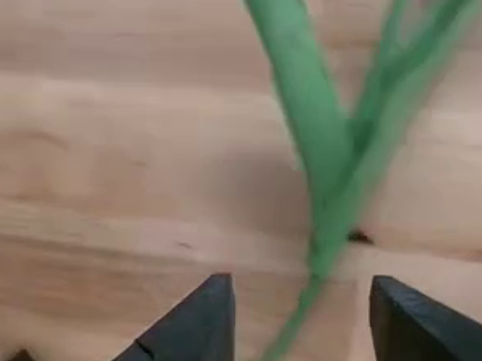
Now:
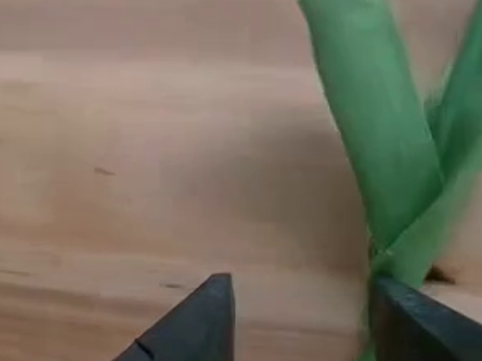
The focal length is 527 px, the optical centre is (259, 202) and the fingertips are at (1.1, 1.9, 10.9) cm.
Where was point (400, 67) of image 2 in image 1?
[332, 97]
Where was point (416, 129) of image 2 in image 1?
[343, 137]
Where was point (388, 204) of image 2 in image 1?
[325, 186]
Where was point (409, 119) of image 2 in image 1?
[339, 131]
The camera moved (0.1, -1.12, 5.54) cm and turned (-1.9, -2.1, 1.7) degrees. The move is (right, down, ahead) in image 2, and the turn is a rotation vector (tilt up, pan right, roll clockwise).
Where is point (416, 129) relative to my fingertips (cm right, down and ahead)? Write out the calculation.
Same point in image 1: (343, 137)
Lens distortion: small
Without the rotation = (343, 137) rotated by (1.9, 2.1, -1.7) degrees = (361, 116)
Shift in x = 361 - 416 = -55 px
Pixels from centre = 361 - 259 = 102 px
Depth = (focal length * move right - pixels from centre * move ahead) / shift = (527 * 0.1 - 102 * 5.54) / (-55) = (52.7 - 565.08) / (-55) = -512.38 / (-55) = 9.3 cm
Right of the camera = (x - centre x) * depth / focal length = (416 - 259) * 9.3 / 527 = 2.8 cm
Down from the camera = (y - centre y) * depth / focal length = (129 - 202) * 9.3 / 527 = -1.3 cm
Offset = (right, down, depth) - fingertips = (2.8, -1.3, 9.3) - (1.1, 1.9, 10.9) = (1.7, -3.2, -1.6) cm
Between the fingers? no
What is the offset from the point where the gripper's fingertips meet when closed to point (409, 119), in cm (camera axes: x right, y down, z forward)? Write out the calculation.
Same point in image 1: (339, 131)
Lens distortion: small
Without the rotation = (339, 131) rotated by (1.9, 2.1, -1.7) degrees = (357, 110)
Shift in x = 357 - 409 = -52 px
Pixels from centre = 357 - 259 = 98 px
Depth = (focal length * move right - pixels from centre * move ahead) / shift = (527 * 0.1 - 98 * 5.54) / (-52) = (52.7 - 542.92) / (-52) = -490.22 / (-52) = 9.4 cm
Right of the camera = (x - centre x) * depth / focal length = (409 - 259) * 9.4 / 527 = 2.7 cm
Down from the camera = (y - centre y) * depth / focal length = (119 - 202) * 9.4 / 527 = -1.5 cm
Offset = (right, down, depth) - fingertips = (2.7, -1.5, 9.4) - (1.1, 1.9, 10.9) = (1.6, -3.4, -1.5) cm
Between the fingers? no
